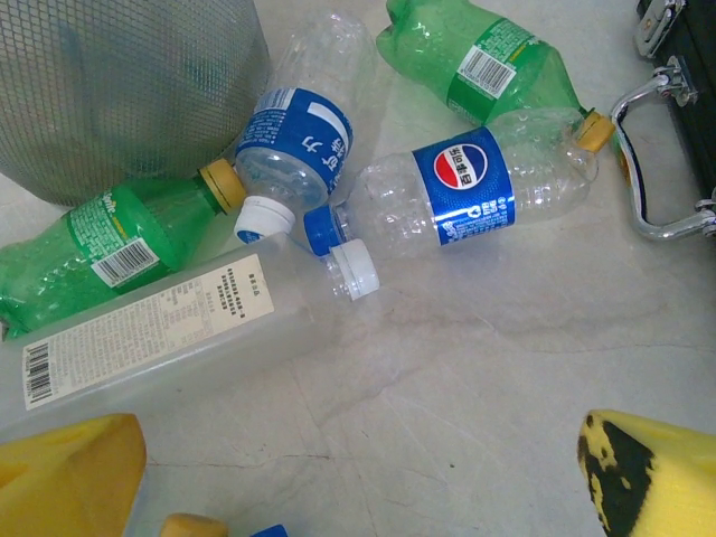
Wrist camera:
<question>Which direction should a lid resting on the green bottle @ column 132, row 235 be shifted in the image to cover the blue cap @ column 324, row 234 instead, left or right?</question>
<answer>right</answer>
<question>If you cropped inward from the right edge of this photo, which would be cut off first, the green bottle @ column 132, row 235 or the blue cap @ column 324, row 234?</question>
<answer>the blue cap</answer>
